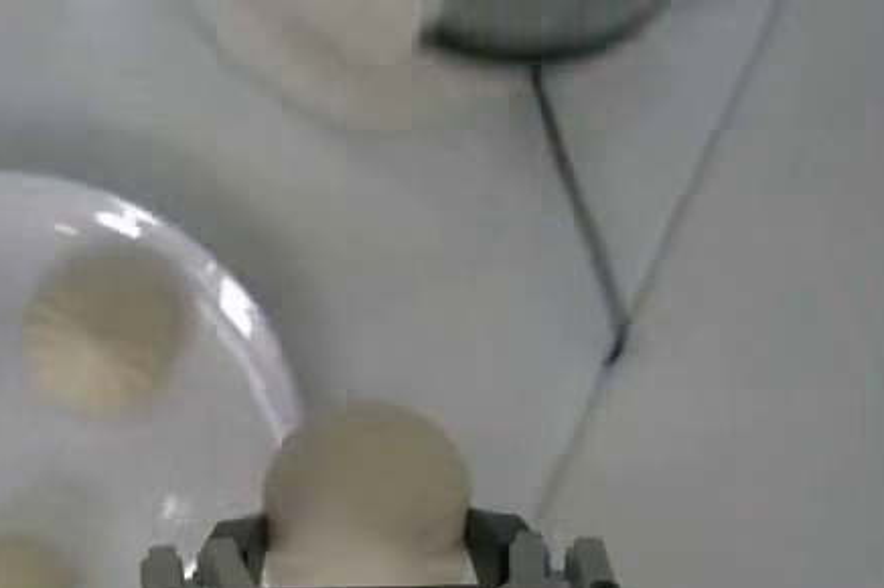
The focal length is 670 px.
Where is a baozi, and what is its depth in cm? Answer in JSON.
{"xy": [365, 491], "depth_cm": 23.1}
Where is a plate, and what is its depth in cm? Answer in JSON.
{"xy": [236, 325], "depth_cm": 39.6}
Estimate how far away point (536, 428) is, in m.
0.500
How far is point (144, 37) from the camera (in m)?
0.384
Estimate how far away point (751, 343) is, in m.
0.543
